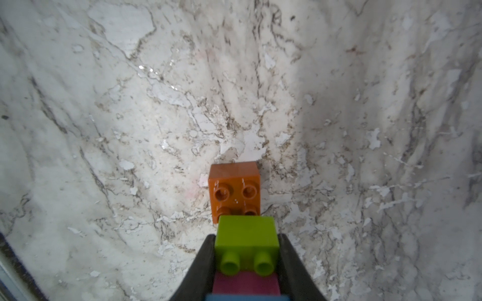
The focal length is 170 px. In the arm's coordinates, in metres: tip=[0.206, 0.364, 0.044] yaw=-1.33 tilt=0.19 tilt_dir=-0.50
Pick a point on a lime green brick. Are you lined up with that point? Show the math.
Lime green brick: pixel (246, 245)
Spot straight below the gripper: (243, 246)
Error right in the picture: about 0.000 m
Error up in the picture: about 0.012 m
Picture right, in the arm's axes = (cos(yaw), sin(yaw)) = (cos(-1.33), sin(-1.33)) = (0.238, -0.971)
Picture up, in the arm's axes = (-sin(yaw), cos(yaw)) = (0.971, 0.238)
Move = error right * picture right + error up * picture up = 0.000 * (0.238, -0.971) + 0.012 * (0.971, 0.238) = (0.012, 0.003) m
Target = tip + move = (0.206, 0.364) + (0.012, 0.003) = (0.218, 0.367) m
Distance to move = sqrt(0.012^2 + 0.003^2) = 0.012 m
Lined up (within 0.02 m)? 0.012 < 0.02, so yes
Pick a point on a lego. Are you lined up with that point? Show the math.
Lego: pixel (233, 181)
Spot straight below the gripper: (243, 246)
Error right in the picture: about -0.003 m
Error up in the picture: about 0.030 m
Picture right, in the arm's axes = (cos(yaw), sin(yaw)) = (cos(-1.33), sin(-1.33)) = (0.238, -0.971)
Picture up, in the arm's axes = (-sin(yaw), cos(yaw)) = (0.971, 0.238)
Move = error right * picture right + error up * picture up = -0.003 * (0.238, -0.971) + 0.030 * (0.971, 0.238) = (0.028, 0.010) m
Target = tip + move = (0.206, 0.364) + (0.028, 0.010) = (0.234, 0.374) m
Distance to move = sqrt(0.028^2 + 0.010^2) = 0.030 m
Lined up (within 0.02 m)? 0.030 >= 0.02, so no
